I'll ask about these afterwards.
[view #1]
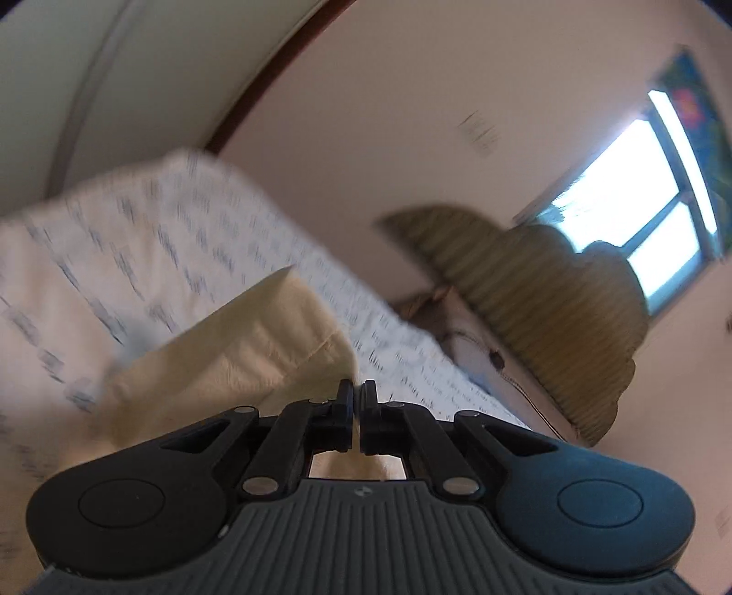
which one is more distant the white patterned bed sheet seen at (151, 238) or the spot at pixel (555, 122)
The spot at pixel (555, 122)

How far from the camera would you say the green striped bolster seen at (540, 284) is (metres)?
1.37m

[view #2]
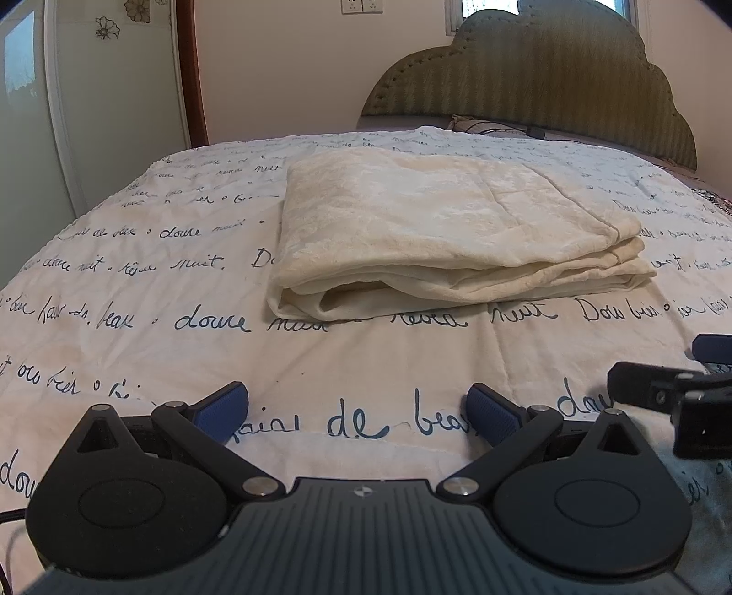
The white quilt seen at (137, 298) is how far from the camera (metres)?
0.20m

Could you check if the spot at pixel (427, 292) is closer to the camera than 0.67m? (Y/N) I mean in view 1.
N

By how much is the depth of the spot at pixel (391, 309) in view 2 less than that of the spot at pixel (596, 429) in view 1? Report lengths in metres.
1.59m

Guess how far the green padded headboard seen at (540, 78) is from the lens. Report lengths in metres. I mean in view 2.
1.11m

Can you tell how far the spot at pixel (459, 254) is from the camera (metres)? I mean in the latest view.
0.16m

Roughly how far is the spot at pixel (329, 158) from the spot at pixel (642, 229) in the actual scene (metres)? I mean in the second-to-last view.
1.55m

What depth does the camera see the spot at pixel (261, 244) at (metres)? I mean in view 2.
0.25m

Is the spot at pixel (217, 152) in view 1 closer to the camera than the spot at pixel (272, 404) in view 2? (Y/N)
N

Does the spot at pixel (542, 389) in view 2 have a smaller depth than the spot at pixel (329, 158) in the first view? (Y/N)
Y

